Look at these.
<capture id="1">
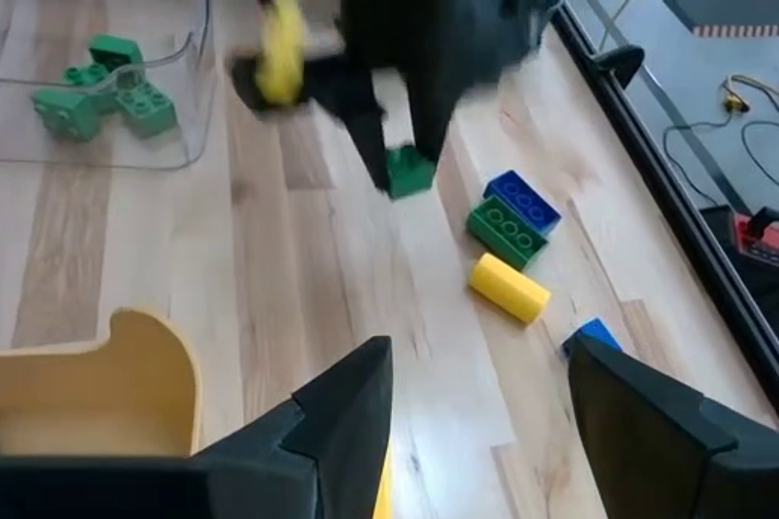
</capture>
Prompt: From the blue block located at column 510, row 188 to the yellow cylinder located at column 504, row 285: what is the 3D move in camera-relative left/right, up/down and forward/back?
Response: 0.6 in to the left, 3.4 in down and 2.5 in back

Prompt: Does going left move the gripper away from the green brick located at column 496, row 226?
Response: yes

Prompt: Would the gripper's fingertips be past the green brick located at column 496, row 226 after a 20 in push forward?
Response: yes

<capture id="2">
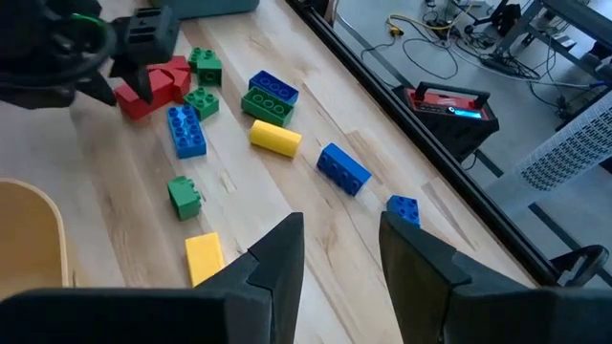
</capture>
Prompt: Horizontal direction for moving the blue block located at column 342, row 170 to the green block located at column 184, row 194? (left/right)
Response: left

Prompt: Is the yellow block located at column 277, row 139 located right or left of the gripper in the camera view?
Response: left

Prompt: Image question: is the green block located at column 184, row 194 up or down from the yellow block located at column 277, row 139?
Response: down

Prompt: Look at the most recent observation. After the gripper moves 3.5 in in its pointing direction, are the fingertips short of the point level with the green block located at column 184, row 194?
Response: yes

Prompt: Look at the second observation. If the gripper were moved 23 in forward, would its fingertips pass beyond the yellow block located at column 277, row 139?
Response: yes

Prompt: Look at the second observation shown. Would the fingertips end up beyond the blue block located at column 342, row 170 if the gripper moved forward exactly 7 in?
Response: no

